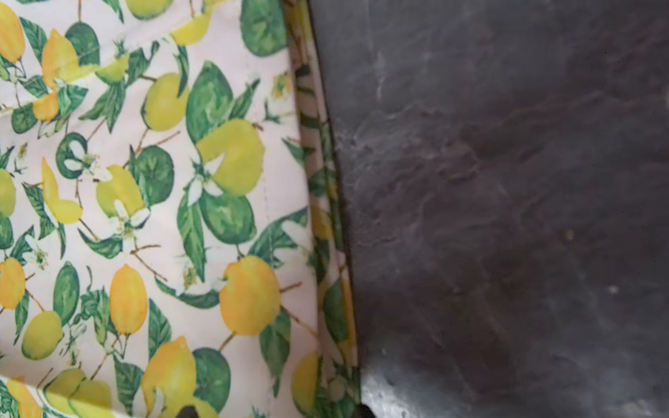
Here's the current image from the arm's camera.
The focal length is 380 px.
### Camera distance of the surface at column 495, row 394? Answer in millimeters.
109 mm

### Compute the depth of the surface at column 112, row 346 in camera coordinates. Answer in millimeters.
131 mm

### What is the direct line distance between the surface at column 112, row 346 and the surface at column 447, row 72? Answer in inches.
5.6 in

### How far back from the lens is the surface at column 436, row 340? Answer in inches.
4.4 in

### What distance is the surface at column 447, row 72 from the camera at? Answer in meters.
0.106 m

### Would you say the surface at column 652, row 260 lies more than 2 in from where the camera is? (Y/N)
Y

